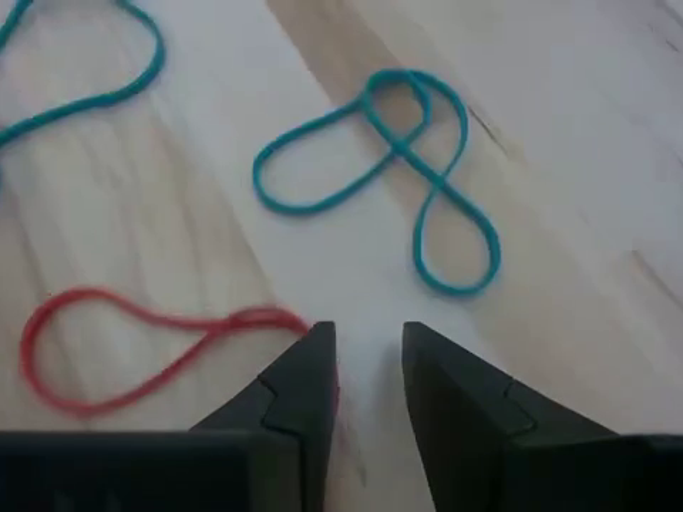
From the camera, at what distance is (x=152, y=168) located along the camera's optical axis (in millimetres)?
136

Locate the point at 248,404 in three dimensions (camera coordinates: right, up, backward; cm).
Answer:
(-1.3, -2.1, -6.5)

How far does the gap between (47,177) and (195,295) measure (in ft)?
0.197

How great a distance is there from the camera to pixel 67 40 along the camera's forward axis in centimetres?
15.2

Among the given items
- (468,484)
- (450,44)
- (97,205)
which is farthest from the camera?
(450,44)

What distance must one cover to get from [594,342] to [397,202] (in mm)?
65

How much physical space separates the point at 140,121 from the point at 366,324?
0.094m

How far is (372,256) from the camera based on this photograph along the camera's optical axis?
0.129m

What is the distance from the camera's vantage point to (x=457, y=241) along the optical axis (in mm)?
132

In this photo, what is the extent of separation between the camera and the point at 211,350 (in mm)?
117

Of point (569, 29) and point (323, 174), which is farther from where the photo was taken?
point (569, 29)

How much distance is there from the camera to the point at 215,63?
0.151 meters

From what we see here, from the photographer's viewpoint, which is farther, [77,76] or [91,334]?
[77,76]

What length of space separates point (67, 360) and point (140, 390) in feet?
0.068

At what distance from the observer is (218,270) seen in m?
0.125

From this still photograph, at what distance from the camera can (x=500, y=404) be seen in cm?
6.7

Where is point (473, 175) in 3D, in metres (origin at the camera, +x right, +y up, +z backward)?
(0.040, 0.024, -0.140)

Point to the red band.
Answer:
[145,353]
